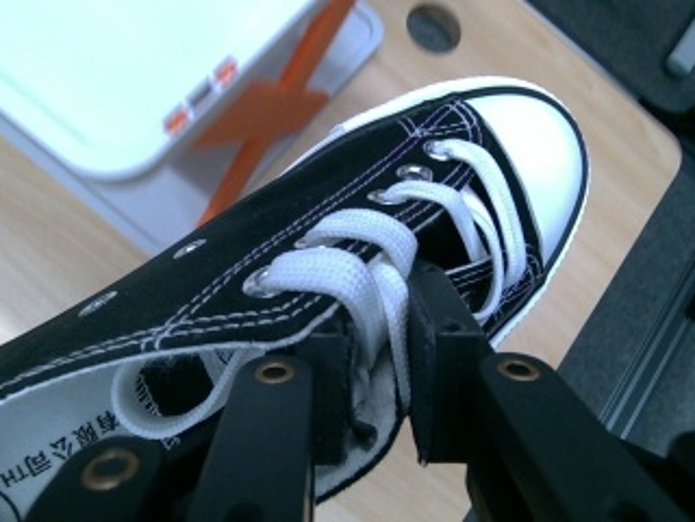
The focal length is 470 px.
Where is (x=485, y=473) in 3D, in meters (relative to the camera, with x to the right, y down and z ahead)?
(0.021, 0.032, 0.072)

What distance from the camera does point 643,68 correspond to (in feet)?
4.542

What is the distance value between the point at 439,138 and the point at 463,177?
17mm

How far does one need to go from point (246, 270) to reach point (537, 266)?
0.336 feet

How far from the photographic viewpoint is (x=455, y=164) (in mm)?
134

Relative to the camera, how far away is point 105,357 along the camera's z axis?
79mm

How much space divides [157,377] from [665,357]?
1318 millimetres

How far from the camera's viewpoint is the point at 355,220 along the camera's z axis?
9.9cm

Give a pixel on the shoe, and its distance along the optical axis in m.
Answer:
(302, 294), 0.086 m

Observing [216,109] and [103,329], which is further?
[216,109]

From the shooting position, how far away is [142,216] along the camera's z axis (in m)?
0.312

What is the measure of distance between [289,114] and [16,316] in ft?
0.715

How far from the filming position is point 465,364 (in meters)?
0.076

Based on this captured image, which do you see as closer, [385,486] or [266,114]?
[266,114]

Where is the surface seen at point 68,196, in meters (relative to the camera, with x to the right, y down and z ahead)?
(-0.191, -0.044, 0.313)

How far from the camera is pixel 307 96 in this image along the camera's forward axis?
0.296m

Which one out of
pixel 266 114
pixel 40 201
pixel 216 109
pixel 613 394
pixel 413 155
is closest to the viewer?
pixel 413 155

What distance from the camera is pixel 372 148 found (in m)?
0.130
